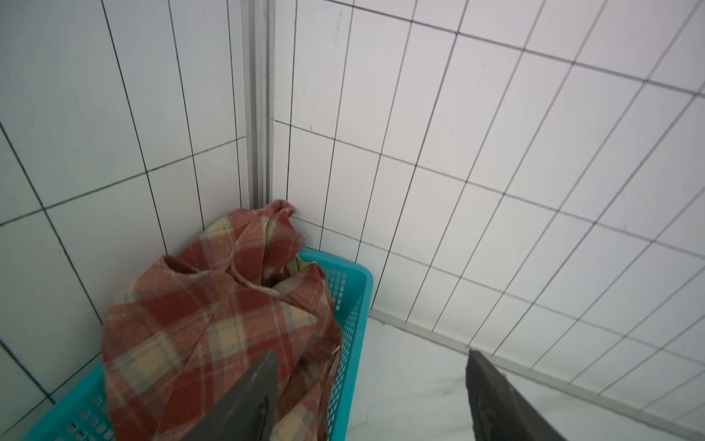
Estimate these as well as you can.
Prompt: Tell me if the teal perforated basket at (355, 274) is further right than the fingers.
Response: nope

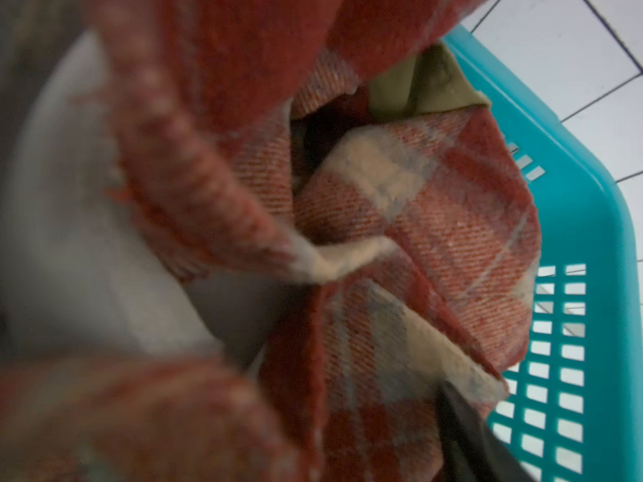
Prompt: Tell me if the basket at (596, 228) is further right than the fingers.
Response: yep

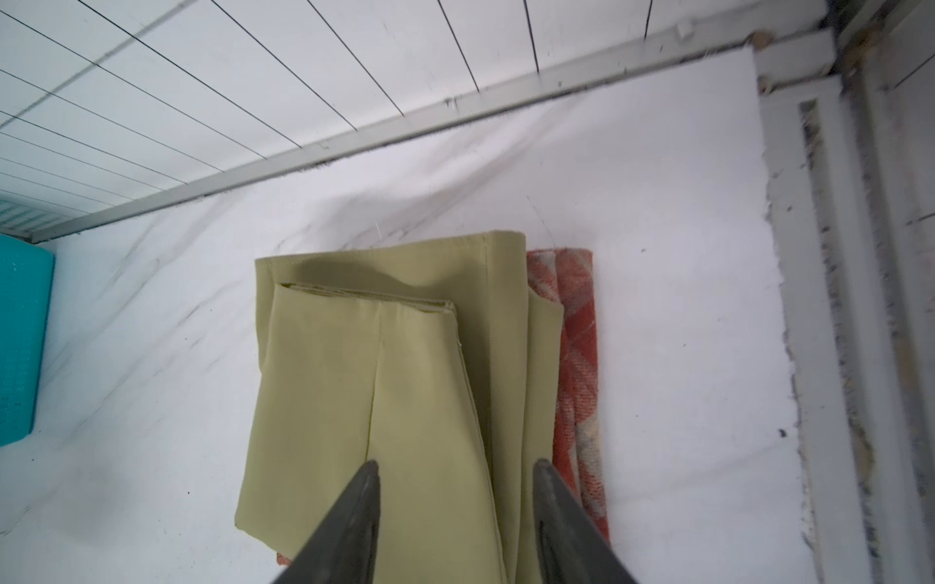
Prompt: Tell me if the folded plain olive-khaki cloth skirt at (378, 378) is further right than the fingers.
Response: nope

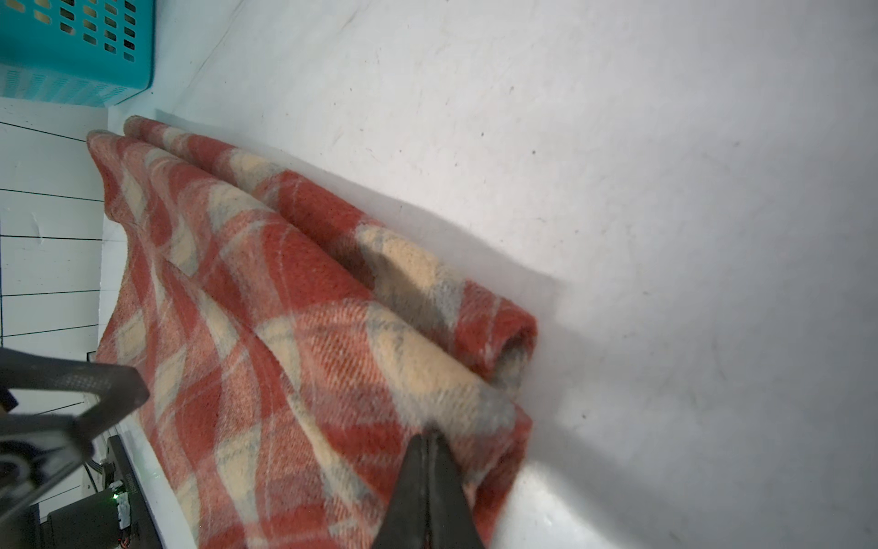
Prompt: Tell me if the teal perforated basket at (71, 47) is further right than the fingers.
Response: nope

